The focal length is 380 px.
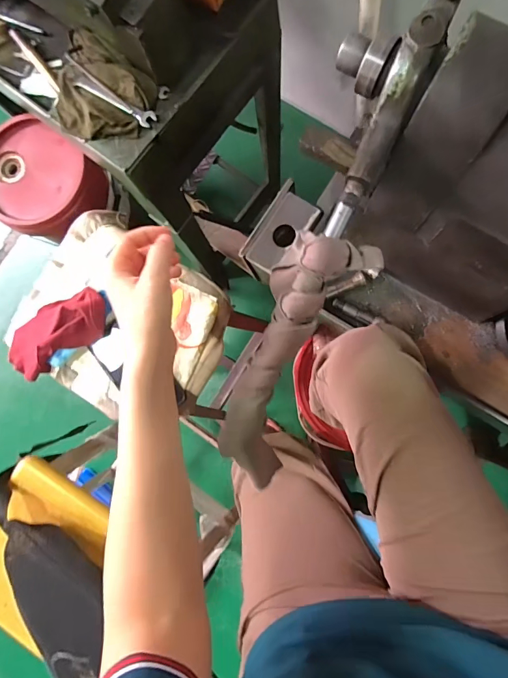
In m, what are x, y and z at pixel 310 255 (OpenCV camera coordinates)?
(0.048, -0.071, 0.323)

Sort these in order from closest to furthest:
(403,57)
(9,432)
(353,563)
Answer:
(403,57)
(353,563)
(9,432)

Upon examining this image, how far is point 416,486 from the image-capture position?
37.3 centimetres

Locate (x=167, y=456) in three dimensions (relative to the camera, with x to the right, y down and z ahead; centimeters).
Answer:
(-6.9, 9.4, 30.3)

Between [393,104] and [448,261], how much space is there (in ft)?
0.69

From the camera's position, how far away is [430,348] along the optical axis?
535mm

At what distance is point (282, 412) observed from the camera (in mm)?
1204

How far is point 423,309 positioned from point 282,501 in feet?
1.10

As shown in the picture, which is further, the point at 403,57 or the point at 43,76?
the point at 43,76

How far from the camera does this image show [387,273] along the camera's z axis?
545 mm

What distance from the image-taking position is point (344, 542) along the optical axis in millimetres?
471

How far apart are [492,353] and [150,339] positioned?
18.49 inches

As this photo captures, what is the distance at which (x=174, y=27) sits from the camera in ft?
1.75

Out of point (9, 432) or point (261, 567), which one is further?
point (9, 432)

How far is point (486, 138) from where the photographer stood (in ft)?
0.94

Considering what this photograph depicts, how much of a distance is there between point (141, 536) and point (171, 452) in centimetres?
6.3

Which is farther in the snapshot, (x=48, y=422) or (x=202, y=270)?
(x=48, y=422)

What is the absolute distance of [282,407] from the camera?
120.3 cm

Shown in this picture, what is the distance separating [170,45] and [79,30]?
0.483ft

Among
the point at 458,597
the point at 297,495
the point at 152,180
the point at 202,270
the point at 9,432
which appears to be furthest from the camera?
the point at 9,432

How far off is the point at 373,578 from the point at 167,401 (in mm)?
328

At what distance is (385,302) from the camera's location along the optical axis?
54.4cm

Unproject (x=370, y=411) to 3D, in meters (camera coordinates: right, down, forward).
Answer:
(0.122, 0.076, 0.395)
